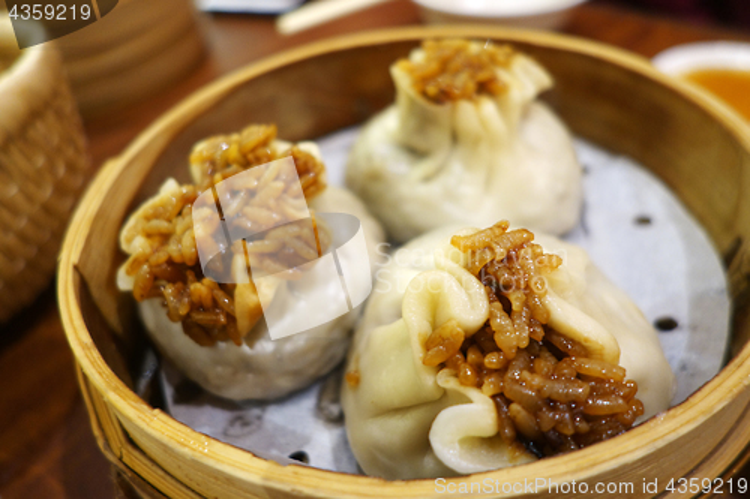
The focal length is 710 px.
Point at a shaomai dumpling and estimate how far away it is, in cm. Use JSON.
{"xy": [495, 357], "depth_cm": 12.9}
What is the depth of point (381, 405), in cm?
14.8
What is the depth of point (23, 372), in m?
0.186
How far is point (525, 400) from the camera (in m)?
0.126
